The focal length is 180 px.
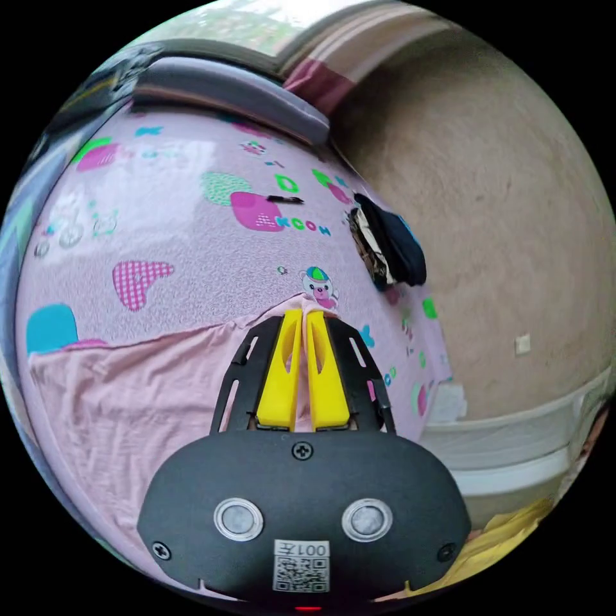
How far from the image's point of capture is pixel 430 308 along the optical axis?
962mm

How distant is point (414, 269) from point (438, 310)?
0.54m

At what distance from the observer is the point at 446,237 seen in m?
0.79

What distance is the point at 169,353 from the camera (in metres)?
0.22

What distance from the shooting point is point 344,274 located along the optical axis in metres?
0.58

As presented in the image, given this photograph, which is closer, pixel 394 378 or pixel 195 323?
pixel 195 323

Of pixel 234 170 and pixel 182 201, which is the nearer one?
pixel 182 201

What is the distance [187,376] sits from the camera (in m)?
0.23

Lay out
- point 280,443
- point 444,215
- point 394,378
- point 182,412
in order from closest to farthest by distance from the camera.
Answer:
1. point 280,443
2. point 182,412
3. point 394,378
4. point 444,215

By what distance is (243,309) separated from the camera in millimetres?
322

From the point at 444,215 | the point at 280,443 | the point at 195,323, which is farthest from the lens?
the point at 444,215

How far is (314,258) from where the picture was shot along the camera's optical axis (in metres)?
0.51

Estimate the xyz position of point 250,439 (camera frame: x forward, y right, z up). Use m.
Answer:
(0.048, -0.020, -0.041)

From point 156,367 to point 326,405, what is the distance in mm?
272

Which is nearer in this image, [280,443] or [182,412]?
[280,443]

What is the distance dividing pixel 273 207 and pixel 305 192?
0.746ft

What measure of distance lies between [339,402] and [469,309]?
1.12 meters

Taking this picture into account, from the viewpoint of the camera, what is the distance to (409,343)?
0.78 meters

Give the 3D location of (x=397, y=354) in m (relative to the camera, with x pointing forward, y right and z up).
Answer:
(0.670, 0.345, -0.170)

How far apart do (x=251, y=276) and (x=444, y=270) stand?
1.02 m

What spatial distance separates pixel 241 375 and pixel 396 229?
758 millimetres

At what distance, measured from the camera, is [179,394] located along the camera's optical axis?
0.680 feet

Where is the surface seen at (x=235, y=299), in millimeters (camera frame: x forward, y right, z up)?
(316, -143, 24)
